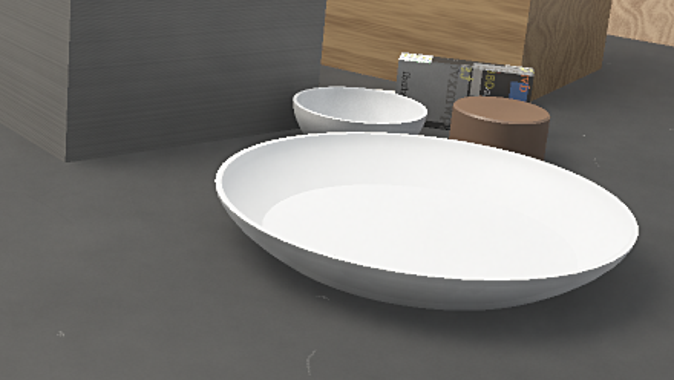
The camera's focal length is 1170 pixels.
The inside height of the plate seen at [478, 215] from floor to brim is 1.8 cm.
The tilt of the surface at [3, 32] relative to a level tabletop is 90°.
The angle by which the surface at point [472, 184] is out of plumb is 52°.
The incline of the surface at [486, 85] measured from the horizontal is 90°.
